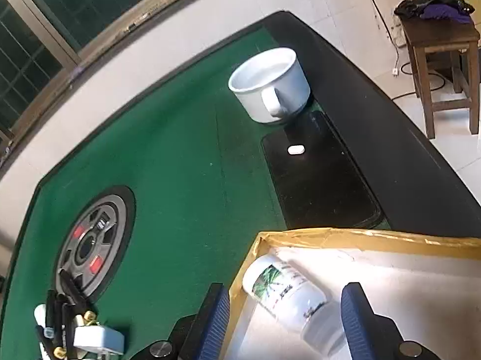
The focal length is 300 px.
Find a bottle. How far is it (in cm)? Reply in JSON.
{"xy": [294, 300], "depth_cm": 19.1}
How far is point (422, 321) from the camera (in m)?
0.173
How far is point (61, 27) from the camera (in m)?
0.950
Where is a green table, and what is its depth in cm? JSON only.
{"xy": [161, 157], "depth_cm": 44.5}
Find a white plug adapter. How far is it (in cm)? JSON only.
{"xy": [99, 338], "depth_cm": 24.9}
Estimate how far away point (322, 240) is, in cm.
21.0
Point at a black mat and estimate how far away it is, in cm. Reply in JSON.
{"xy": [318, 177], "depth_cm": 28.6}
